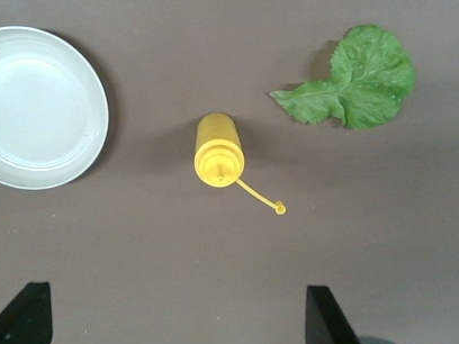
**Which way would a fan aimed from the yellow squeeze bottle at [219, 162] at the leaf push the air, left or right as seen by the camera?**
right

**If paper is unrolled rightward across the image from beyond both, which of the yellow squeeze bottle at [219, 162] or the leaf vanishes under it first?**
the yellow squeeze bottle

